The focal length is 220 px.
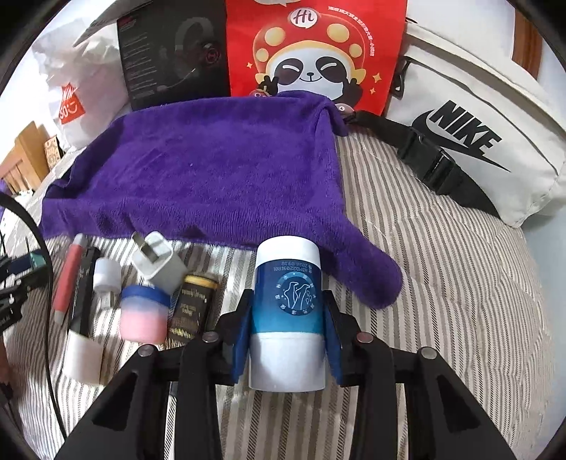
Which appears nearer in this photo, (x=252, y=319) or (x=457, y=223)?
(x=252, y=319)

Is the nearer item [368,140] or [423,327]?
[423,327]

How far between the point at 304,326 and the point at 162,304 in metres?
0.08

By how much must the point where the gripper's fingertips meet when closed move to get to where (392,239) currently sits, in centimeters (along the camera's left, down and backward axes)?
(-8.2, -3.8, -2.9)

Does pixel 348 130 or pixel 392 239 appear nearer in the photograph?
pixel 392 239

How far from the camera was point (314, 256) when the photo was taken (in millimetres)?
109

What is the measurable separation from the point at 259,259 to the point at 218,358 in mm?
56

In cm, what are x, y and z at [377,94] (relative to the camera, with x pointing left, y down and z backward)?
(-12.5, -20.3, -23.2)

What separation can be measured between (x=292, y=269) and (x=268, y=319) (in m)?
0.03

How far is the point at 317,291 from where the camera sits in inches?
3.91

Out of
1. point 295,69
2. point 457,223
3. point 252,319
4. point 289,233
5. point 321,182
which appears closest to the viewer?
point 252,319

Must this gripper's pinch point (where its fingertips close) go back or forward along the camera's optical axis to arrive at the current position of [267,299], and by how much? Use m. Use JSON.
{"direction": "back", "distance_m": 0.033}

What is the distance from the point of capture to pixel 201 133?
0.23 metres

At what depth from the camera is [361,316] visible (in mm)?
122

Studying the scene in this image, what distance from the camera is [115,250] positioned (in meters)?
0.14

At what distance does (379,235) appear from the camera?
0.16 m

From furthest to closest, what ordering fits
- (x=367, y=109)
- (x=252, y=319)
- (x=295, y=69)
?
(x=367, y=109) → (x=295, y=69) → (x=252, y=319)

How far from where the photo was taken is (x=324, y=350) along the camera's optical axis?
90mm

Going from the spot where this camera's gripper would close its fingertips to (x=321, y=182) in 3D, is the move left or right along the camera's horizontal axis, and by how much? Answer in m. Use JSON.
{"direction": "right", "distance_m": 0.022}

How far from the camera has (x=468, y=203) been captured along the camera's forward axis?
7.47 inches

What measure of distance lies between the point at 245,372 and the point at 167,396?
1.99 inches

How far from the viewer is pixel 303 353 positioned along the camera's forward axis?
0.08 metres

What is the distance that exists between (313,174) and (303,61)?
176 millimetres

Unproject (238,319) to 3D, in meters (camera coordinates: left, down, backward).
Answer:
(0.022, 0.035, -0.090)

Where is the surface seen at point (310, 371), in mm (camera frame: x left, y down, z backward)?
(-10, 57, -81)

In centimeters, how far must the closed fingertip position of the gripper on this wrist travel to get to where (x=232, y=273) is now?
4.0

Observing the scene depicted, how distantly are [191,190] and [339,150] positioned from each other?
166 mm
